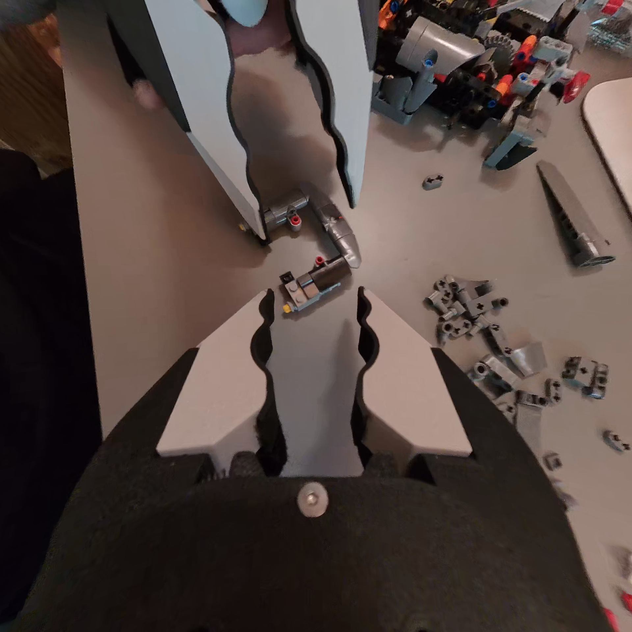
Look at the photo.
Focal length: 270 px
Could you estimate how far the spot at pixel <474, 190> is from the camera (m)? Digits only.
0.197
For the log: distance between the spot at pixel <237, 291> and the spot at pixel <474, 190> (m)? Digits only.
0.187
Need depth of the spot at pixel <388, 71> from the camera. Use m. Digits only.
0.200
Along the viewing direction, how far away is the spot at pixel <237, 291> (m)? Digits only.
0.176
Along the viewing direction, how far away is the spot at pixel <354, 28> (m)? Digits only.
0.111
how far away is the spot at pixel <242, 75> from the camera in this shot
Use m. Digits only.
0.206
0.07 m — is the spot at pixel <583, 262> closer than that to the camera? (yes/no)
no
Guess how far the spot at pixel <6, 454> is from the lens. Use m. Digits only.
0.160
